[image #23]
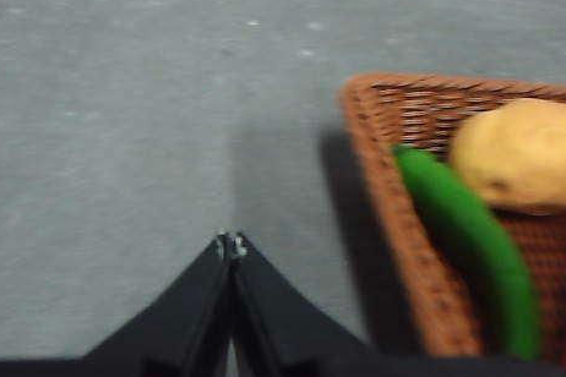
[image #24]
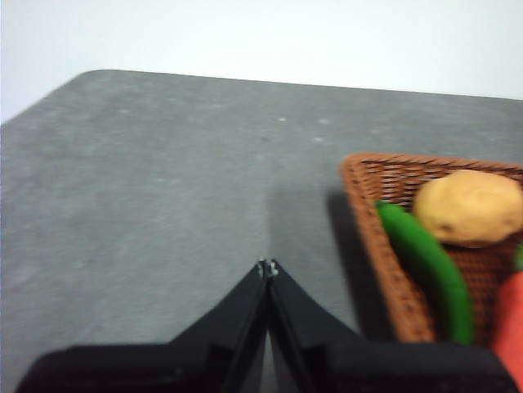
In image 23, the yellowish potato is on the right.
